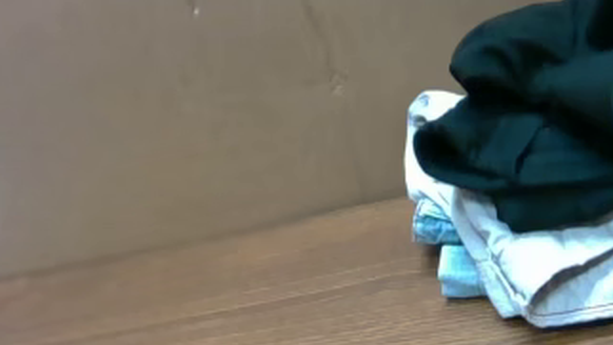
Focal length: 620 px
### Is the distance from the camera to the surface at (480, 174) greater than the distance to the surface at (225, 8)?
No

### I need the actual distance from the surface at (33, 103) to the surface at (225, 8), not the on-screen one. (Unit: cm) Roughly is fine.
23

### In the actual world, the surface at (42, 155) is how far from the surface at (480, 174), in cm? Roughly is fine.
50

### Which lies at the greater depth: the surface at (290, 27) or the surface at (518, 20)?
surface at (290, 27)

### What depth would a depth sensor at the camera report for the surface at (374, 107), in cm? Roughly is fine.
60

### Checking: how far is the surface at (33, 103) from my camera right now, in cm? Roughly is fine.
66

